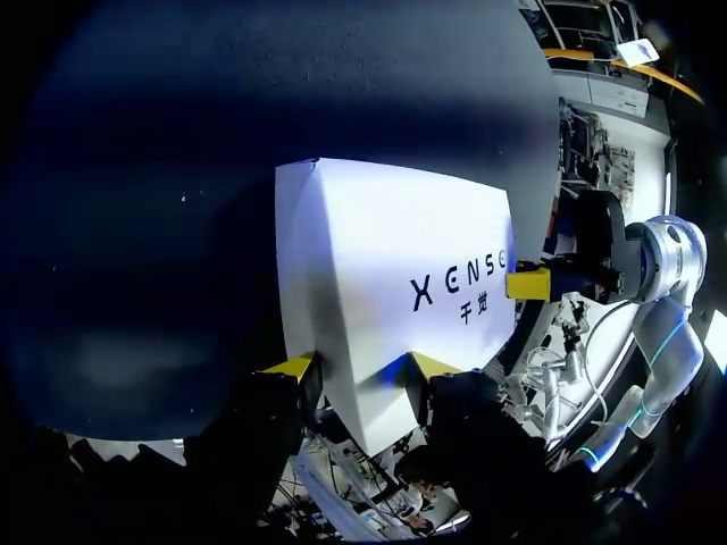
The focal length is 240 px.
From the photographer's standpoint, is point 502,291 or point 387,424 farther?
point 502,291

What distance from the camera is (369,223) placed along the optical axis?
0.302 feet

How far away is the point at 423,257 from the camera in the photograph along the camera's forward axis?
0.11 metres

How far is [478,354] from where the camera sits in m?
0.15

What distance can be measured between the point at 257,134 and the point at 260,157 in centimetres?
1.3

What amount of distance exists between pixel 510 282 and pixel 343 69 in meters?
0.20

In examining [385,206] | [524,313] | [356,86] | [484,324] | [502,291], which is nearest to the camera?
[385,206]

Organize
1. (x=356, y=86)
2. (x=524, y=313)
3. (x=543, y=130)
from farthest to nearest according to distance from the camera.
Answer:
1. (x=524, y=313)
2. (x=543, y=130)
3. (x=356, y=86)

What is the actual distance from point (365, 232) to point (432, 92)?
0.499ft

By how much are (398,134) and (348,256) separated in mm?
112

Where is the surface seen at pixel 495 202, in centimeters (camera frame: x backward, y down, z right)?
(-16.6, -5.1, 10.3)

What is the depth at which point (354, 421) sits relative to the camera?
0.308ft

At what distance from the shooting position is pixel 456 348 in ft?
0.43

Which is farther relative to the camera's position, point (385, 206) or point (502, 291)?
point (502, 291)

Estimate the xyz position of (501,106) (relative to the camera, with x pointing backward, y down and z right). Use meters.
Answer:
(-0.217, -0.204, 0.172)

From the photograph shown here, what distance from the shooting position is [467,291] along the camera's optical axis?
0.14m

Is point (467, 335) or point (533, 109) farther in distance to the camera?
point (533, 109)

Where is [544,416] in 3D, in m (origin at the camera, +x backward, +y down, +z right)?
(-0.864, 0.842, 1.009)

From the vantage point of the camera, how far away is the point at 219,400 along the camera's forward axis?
133 mm

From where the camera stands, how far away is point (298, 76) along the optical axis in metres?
0.10

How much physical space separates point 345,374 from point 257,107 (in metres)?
0.13

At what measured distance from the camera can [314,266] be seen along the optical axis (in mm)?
94

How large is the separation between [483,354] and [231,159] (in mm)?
209
